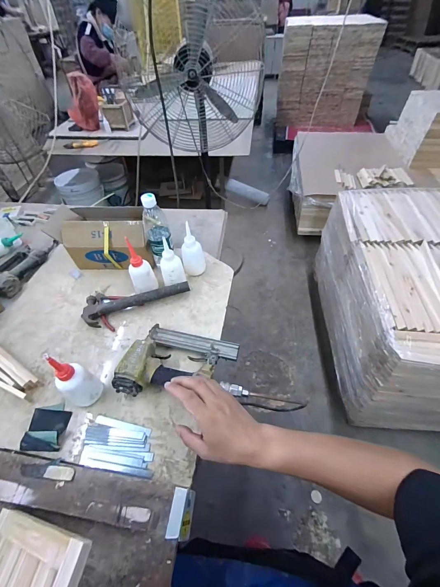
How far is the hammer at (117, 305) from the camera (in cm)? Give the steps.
Edges: (85, 322), (186, 281)
Real size parallel to the image plane ≈ 29.3 cm
Size in the image = √((186 - 85)² + (322 - 281)²) = 109 px
Focal length ≈ 270 px
Depth = focal length × real size / size in the image = 270 × 29.3 / 109 = 72.6 cm
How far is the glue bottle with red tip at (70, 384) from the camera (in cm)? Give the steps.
Edges: (43, 355), (98, 399)
Real size parallel to the image plane ≈ 13.5 cm
Size in the image = √((98 - 43)² + (399 - 355)²) = 70 px
Depth = focal length × real size / size in the image = 270 × 13.5 / 70 = 52.1 cm
